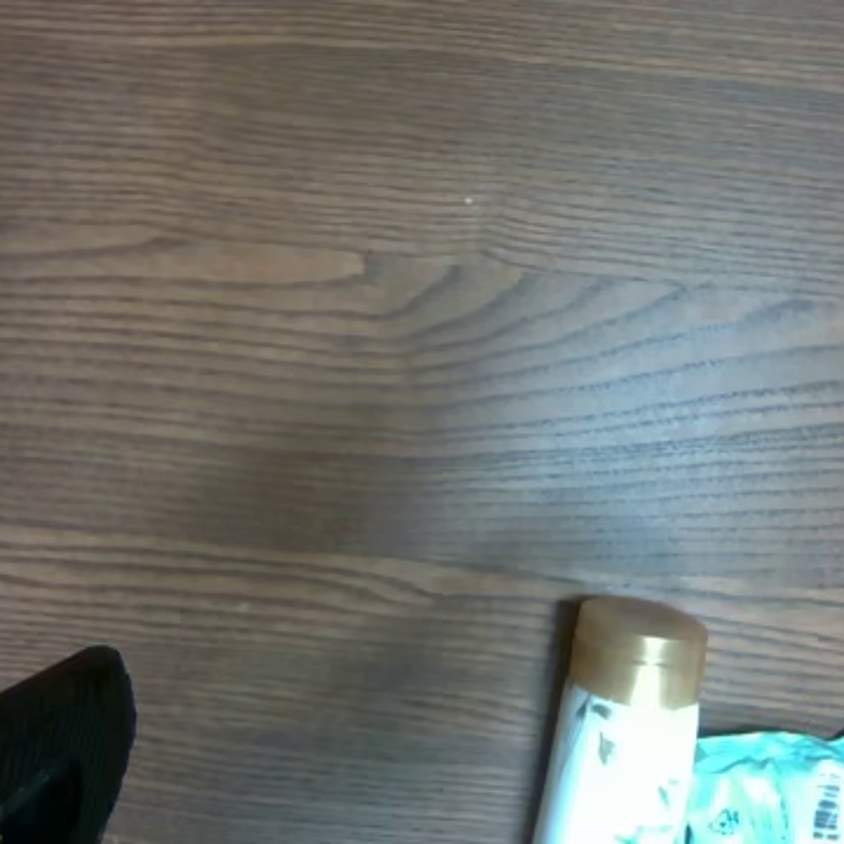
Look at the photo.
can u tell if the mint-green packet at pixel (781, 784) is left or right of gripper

Right

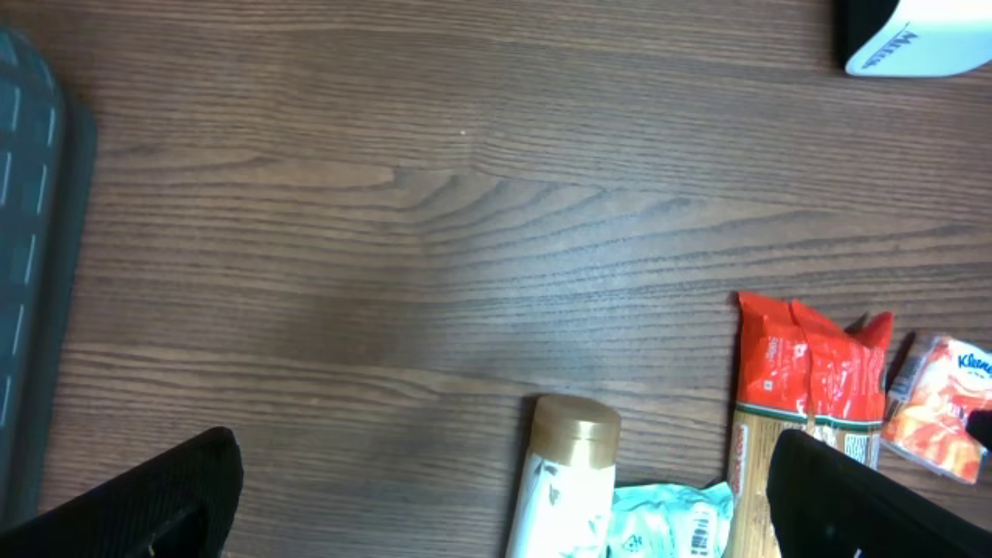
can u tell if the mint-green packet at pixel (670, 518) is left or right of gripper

Right

